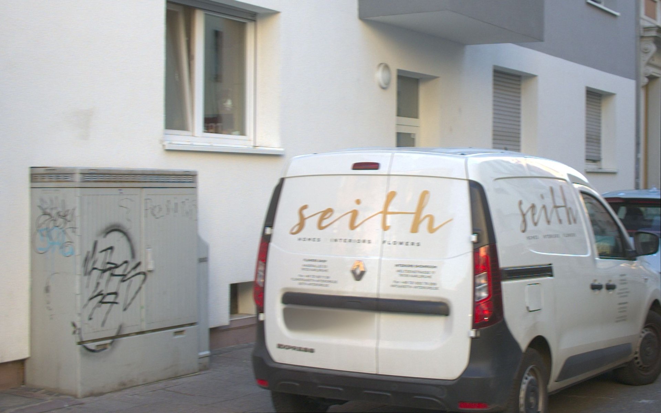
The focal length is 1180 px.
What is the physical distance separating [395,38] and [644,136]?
10053mm

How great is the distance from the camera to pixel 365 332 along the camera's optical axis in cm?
672

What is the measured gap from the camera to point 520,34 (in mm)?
13513

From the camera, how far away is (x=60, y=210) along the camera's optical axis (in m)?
8.13

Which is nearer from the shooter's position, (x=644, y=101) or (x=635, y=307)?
(x=635, y=307)

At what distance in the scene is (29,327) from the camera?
323 inches

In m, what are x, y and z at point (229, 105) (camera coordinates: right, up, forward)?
(-0.95, 0.93, 11.42)

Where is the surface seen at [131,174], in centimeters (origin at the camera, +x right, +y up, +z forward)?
(-141, 20, 846)

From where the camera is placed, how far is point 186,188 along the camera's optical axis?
9.02 m

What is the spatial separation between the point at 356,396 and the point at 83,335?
90.4 inches

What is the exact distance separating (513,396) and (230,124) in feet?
23.9

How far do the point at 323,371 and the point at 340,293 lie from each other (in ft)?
1.57

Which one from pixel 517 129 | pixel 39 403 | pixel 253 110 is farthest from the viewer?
pixel 517 129

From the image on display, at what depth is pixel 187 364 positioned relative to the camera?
905 cm

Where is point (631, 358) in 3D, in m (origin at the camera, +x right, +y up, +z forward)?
(2.17, -1.11, 8.45)

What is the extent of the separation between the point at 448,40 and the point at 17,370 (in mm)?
7618

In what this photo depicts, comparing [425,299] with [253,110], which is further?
[253,110]

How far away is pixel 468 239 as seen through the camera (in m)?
6.53

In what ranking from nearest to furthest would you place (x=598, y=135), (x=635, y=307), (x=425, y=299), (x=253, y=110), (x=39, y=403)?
(x=425, y=299)
(x=39, y=403)
(x=635, y=307)
(x=253, y=110)
(x=598, y=135)

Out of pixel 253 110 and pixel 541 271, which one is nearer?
pixel 541 271

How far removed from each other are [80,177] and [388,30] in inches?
220

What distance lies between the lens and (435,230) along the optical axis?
6636mm

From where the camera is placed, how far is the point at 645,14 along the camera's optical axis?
21.6 m
